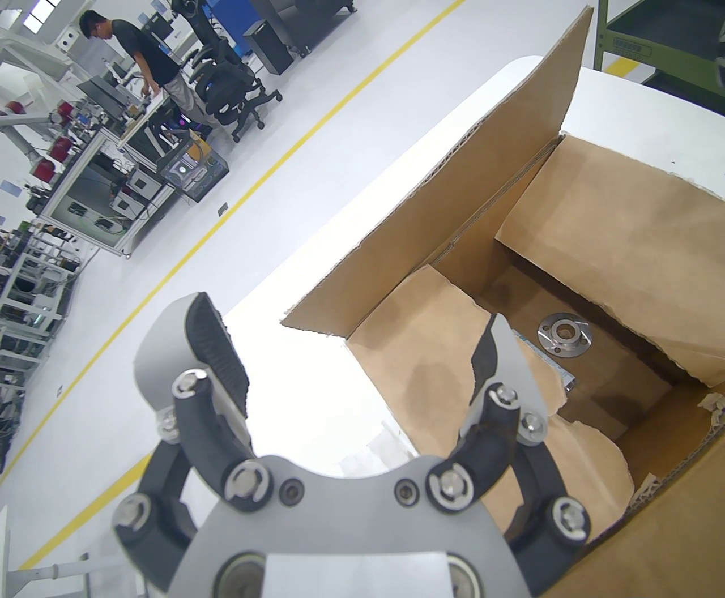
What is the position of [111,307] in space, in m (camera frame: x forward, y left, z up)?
(2.710, 2.523, -0.060)

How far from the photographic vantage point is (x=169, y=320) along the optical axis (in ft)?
0.298

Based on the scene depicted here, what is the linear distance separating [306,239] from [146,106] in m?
2.328

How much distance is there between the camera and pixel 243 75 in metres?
2.263

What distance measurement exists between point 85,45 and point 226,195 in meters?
4.676

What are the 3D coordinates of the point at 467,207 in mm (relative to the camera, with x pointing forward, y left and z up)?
(245, -105, 87)

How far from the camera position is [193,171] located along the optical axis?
2.408 metres

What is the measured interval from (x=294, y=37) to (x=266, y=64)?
0.481 metres

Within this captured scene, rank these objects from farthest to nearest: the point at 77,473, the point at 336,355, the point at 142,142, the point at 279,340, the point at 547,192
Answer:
1. the point at 142,142
2. the point at 77,473
3. the point at 279,340
4. the point at 336,355
5. the point at 547,192

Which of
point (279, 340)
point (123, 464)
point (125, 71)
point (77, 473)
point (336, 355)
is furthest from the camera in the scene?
point (125, 71)

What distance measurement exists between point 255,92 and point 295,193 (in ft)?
5.928

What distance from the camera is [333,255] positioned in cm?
57.8

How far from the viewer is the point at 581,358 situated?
0.293 m

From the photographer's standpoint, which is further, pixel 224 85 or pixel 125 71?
pixel 125 71

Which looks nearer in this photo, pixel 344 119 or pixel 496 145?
pixel 496 145

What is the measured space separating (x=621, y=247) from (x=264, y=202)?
209.2cm

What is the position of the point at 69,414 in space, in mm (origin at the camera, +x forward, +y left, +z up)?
(2365, 2702, -1069)

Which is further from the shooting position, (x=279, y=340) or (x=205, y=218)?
(x=205, y=218)

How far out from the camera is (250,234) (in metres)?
1.916

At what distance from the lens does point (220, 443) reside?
67mm

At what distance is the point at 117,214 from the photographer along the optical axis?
2755 millimetres

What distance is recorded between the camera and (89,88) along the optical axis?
1946 mm

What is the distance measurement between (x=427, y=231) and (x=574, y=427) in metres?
0.180
